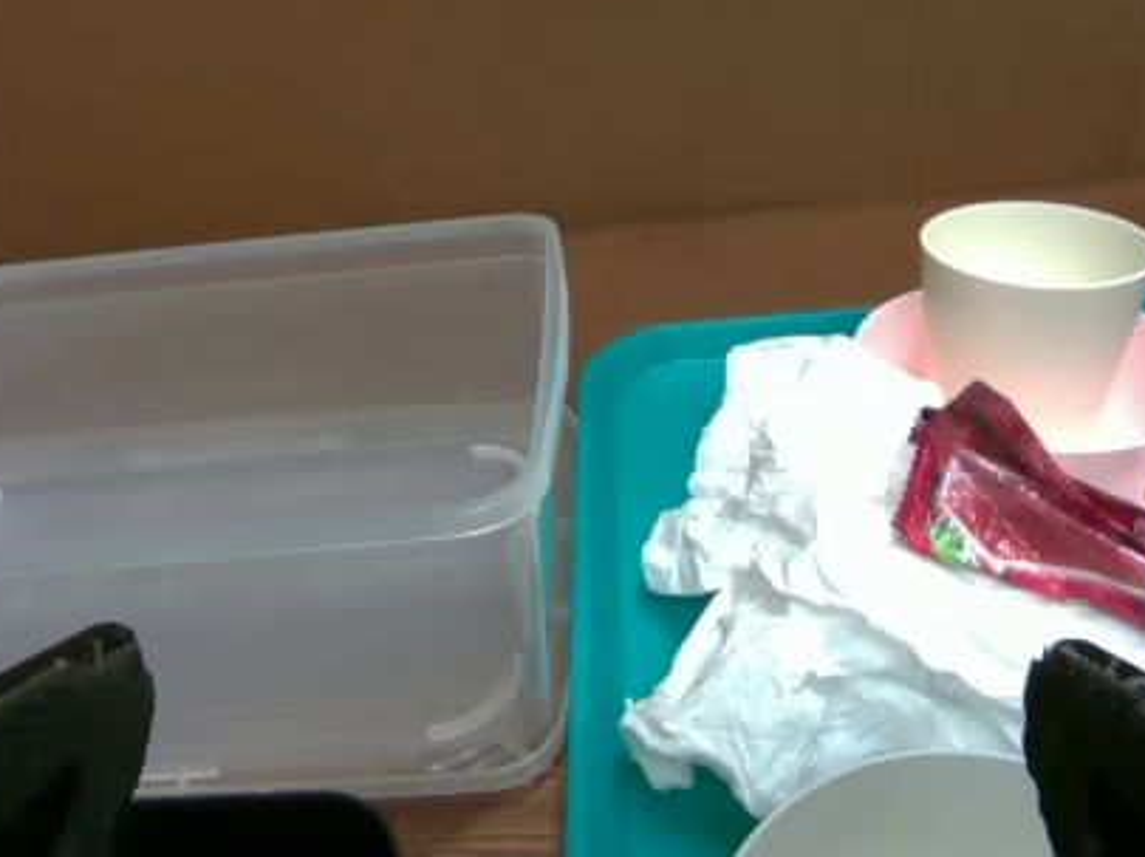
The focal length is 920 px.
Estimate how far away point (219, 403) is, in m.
0.408
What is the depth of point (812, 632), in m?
0.235
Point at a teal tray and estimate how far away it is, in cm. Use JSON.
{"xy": [651, 388], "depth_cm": 43.1}
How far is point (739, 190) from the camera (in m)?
0.603
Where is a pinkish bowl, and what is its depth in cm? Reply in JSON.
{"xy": [1115, 456], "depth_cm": 28.9}
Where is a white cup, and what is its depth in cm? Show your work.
Position in the image: (1016, 292)
Opposite edges: (922, 270), (1126, 347)
Size in pixels = sqrt((1126 - 922)^2 + (347 - 270)^2) = 218 px
Physical size: about 6.9 cm
Depth = focal length * physical size / size in pixels = 920 * 6.9 / 218 = 29.1 cm
